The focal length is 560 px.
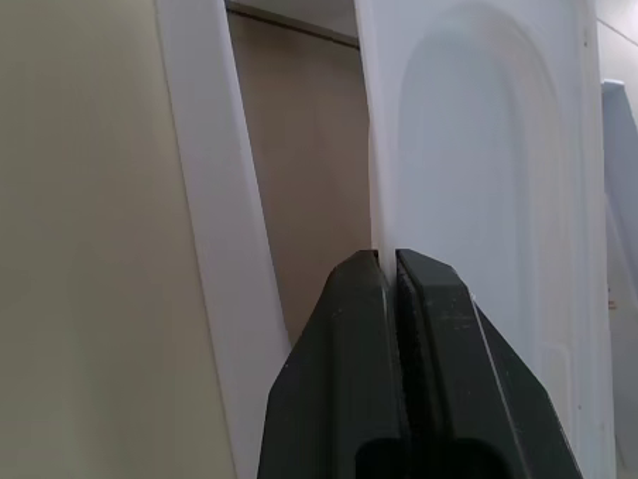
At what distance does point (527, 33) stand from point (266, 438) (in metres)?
0.133

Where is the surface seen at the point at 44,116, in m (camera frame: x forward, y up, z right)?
(0.111, 0.025, -0.055)

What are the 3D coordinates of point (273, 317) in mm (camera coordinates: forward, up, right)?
(113, -16, -9)

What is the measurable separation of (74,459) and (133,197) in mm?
53

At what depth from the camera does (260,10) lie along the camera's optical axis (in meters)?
0.154

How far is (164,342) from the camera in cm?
11.9

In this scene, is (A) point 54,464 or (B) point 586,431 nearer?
(A) point 54,464

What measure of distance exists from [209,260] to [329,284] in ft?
0.174

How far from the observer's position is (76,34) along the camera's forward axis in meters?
0.120

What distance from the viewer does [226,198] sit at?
121 mm

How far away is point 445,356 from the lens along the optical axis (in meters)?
0.065

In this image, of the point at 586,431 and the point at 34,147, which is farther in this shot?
the point at 586,431

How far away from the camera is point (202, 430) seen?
0.121 m

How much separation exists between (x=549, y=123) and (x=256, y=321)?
0.103 metres

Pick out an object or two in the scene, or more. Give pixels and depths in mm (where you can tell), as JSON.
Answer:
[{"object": "rounded hollow", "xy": [489, 161], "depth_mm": 149}, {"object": "brown floor", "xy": [299, 147]}]

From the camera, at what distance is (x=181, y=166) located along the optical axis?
13.2 cm

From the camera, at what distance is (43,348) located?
0.337 feet

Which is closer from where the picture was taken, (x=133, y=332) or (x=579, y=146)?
(x=133, y=332)
